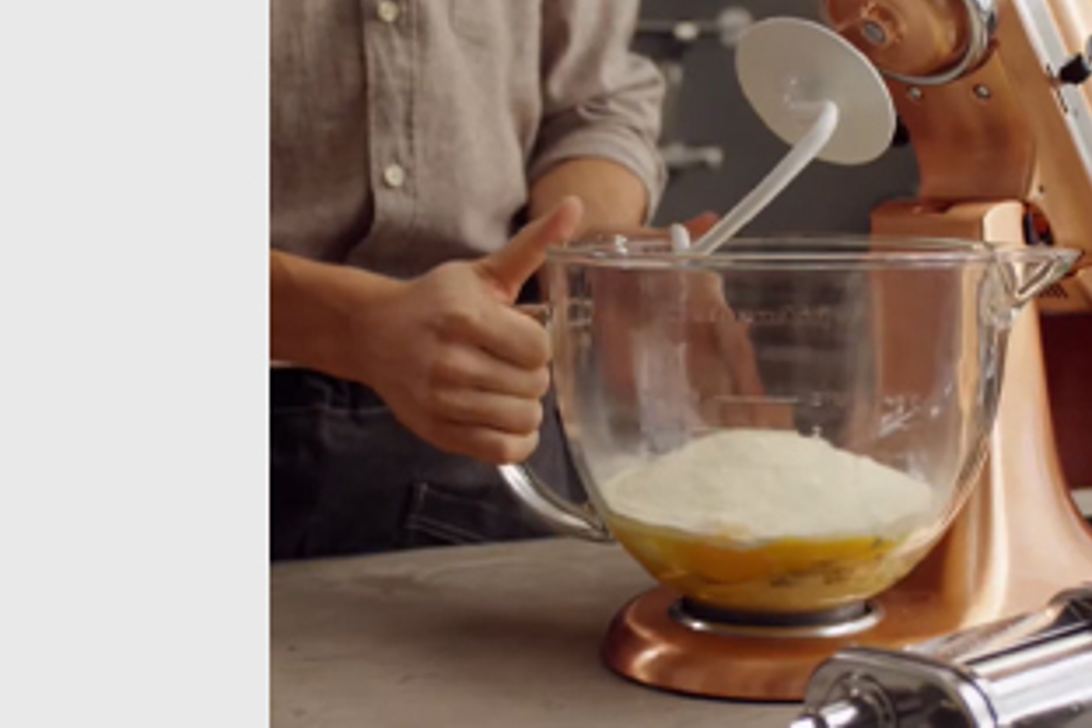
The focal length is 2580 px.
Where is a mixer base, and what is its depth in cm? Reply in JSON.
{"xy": [750, 645], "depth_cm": 120.5}
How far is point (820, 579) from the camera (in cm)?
120.3
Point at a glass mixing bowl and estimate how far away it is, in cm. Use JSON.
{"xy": [778, 407], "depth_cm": 119.4}
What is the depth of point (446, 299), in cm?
140.2
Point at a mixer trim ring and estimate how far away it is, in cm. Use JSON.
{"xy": [778, 624], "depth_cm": 121.7}
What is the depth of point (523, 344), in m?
1.356
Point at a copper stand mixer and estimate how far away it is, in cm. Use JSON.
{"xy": [981, 176], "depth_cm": 134.5}
